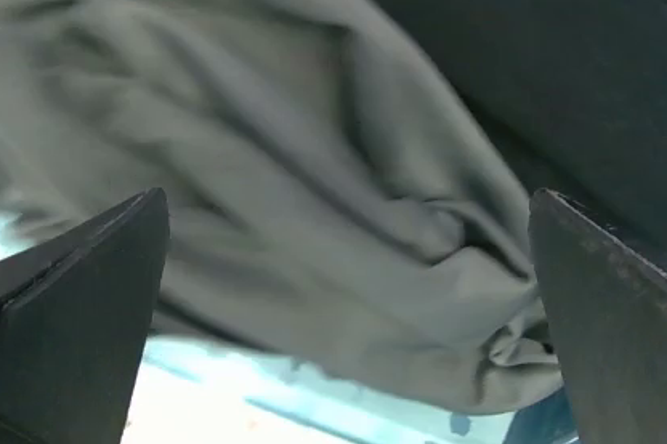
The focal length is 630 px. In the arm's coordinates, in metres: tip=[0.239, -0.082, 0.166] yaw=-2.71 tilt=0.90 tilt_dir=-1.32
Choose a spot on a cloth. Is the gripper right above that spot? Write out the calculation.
Cloth: at (140, 31)
Where the gripper would land: (310, 189)
Gap right in the image ≈ -0.052 m
Gap up in the image ≈ 0.049 m
Image right, in the arm's axes = (cos(yaw), sin(yaw)) = (cos(-2.71), sin(-2.71)) = (-0.908, -0.418)
Image up, in the arm's axes = (-sin(yaw), cos(yaw)) = (0.418, -0.908)
Move = gap right * image right + gap up * image up = -0.052 * (-0.908, -0.418) + 0.049 * (0.418, -0.908) = (0.068, -0.023) m
New position = tip + move = (0.239, -0.082) + (0.068, -0.023) = (0.307, -0.105) m
Distance to move = sqrt(0.068^2 + (-0.023)^2) = 0.072 m
Lined up (within 0.02 m)? 0.072 >= 0.02, so no
